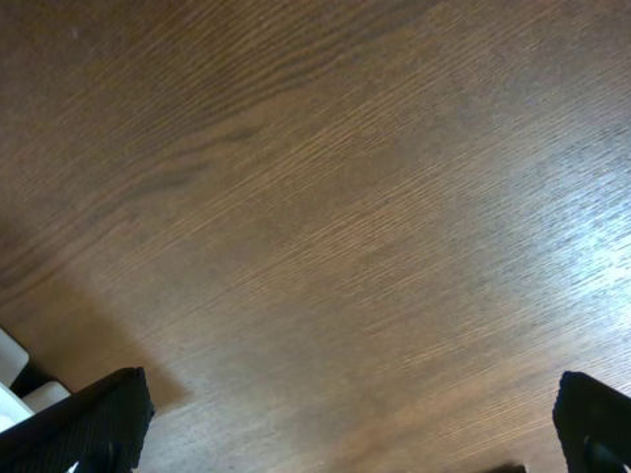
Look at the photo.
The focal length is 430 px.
nearer the camera? the surface at (489,448) or the surface at (425,243)
a: the surface at (489,448)
b: the surface at (425,243)
Answer:
b
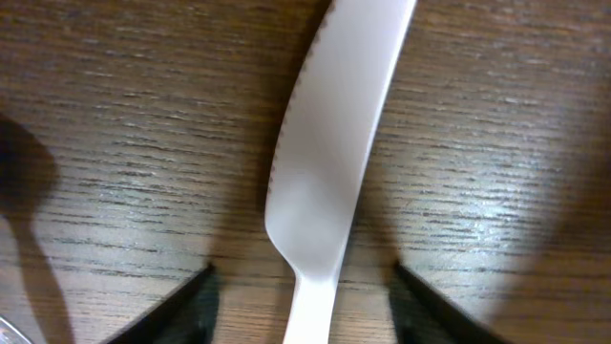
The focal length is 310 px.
nearer the camera? the surface at (432,133) or the surface at (542,314)
a: the surface at (432,133)
b: the surface at (542,314)
Answer:
a
